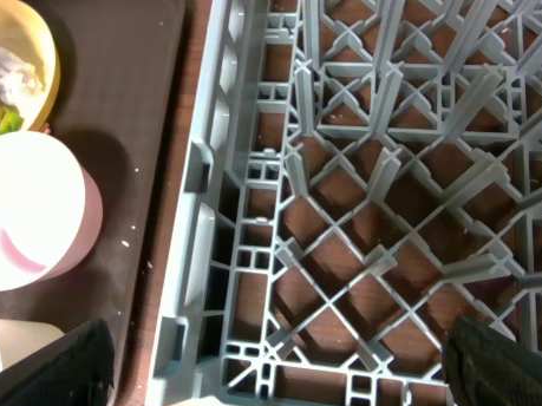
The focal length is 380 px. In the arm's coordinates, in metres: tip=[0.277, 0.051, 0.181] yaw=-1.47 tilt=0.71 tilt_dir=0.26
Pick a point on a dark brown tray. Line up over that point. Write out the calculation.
Dark brown tray: pixel (117, 34)
Going straight down, the gripper lands at: (309, 329)
Offset right in the picture ≈ -0.177 m
Offset up in the picture ≈ 0.267 m
Picture right, in the arm's axes = (cos(yaw), sin(yaw)) = (cos(-1.47), sin(-1.47)) = (0.101, -0.995)
Picture up, in the arm's axes = (-sin(yaw), cos(yaw)) = (0.995, 0.101)
Move = offset right × picture right + offset up × picture up = -0.177 × (0.101, -0.995) + 0.267 × (0.995, 0.101) = (0.248, 0.203) m
Target = tip + move = (0.277, 0.051) + (0.248, 0.203) = (0.525, 0.254) m
Distance to move = √(0.248² + 0.203²) = 0.320 m
Already lined up (within 0.02 m)? 0.320 ≥ 0.02, so no
